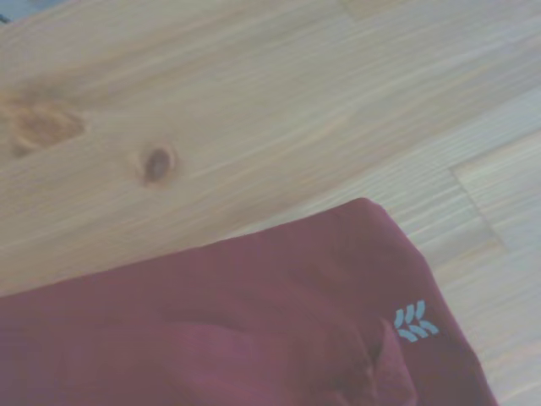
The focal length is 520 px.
Report the depth value at the surface at 175,264. I need it in centimetres. Answer in a sentence.
Answer:
That's 22.6 centimeters.
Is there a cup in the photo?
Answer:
No, there is no cup in view.
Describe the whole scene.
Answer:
A dark red piece of fabric, possibly a garment, lies on a pale wooden surface with visible grain and knots. It has a small light grey logo near its right edge. The fabric fills much of the lower part of the view, and the photo is slightly blurry.
Give the depth of the light logo at 414,322 relative to the camera. I need it in centimetres. Tell me briefly.
Answer:
Somewhere near 20.7 centimeters.
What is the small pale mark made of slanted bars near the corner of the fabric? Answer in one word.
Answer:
Logo
